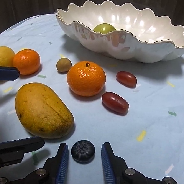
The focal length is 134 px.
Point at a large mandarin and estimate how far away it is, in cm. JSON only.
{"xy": [86, 77], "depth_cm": 14.5}
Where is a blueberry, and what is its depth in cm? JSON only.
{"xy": [82, 151], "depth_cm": 11.5}
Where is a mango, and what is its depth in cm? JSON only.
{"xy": [44, 110], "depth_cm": 11.9}
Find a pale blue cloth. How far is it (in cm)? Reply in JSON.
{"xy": [157, 135], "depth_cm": 13.2}
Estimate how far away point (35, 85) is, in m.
0.134
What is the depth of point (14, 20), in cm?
76.4
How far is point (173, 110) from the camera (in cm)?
14.9
